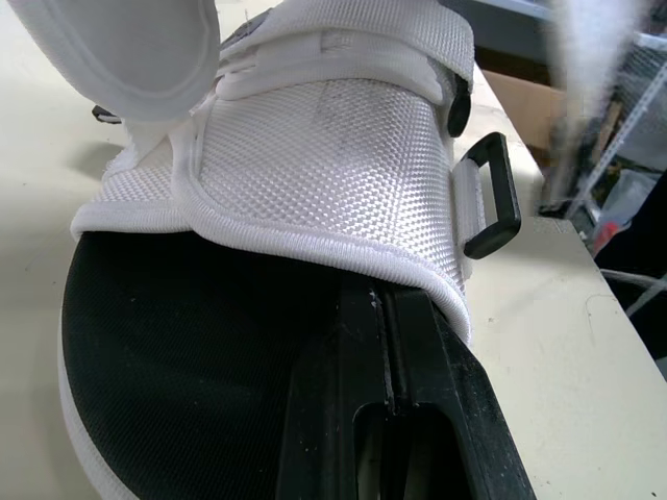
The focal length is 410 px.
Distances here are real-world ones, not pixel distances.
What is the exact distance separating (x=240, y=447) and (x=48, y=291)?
0.07 meters

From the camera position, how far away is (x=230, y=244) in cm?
7.8

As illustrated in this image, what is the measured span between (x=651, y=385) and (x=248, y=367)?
0.446 ft

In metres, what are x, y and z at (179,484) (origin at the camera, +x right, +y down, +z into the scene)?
(-0.027, 0.042, 0.072)

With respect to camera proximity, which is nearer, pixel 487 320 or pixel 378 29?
pixel 378 29

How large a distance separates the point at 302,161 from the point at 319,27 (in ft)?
0.13

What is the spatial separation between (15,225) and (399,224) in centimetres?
12.1

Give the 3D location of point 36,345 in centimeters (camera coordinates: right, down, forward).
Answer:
(-6.8, 2.2, 9.3)

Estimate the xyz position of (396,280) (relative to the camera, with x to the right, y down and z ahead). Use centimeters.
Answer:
(1.1, 0.5, 7.3)

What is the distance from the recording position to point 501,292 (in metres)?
0.15

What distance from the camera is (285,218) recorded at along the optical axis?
0.08 meters

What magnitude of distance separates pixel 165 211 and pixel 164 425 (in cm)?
4.6

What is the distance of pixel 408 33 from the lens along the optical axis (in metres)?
0.10

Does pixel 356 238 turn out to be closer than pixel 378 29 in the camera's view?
Yes

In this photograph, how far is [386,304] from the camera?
0.225 ft

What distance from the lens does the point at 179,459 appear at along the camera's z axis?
75 mm

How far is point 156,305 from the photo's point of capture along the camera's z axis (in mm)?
97

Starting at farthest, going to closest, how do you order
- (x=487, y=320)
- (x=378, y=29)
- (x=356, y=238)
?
(x=487, y=320), (x=378, y=29), (x=356, y=238)

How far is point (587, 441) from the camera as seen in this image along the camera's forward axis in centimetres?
11.4

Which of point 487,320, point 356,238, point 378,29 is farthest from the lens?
point 487,320

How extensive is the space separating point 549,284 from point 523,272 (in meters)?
0.01

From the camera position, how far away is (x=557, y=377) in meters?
0.13
